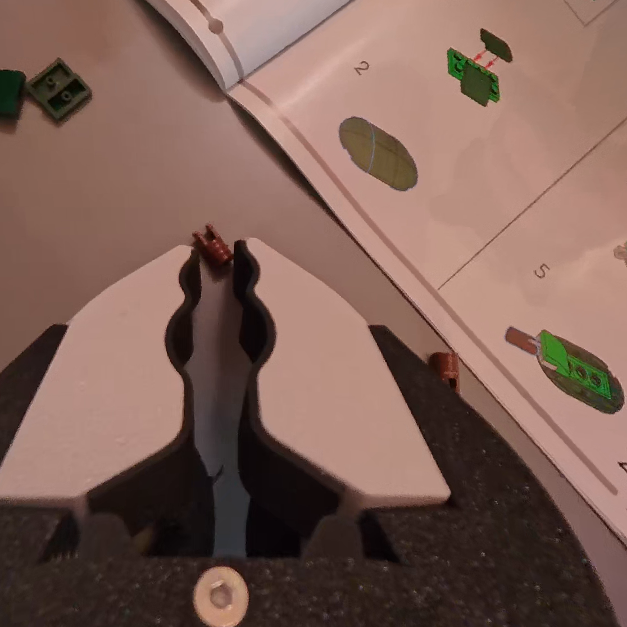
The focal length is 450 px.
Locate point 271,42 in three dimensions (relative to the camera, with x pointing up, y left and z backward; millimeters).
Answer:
(96, 16, -153)

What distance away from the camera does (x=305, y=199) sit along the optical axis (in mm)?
156

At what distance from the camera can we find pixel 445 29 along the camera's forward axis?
173mm

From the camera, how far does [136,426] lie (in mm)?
70

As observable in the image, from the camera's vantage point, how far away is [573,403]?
0.552 feet

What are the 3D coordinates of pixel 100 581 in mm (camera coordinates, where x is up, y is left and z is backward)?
(-30, 24, -49)

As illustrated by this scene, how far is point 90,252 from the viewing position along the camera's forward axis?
0.442 ft

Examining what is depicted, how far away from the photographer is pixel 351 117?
0.523 feet

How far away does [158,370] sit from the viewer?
0.080 m

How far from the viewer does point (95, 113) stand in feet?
0.459

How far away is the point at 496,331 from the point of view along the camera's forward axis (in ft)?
0.542
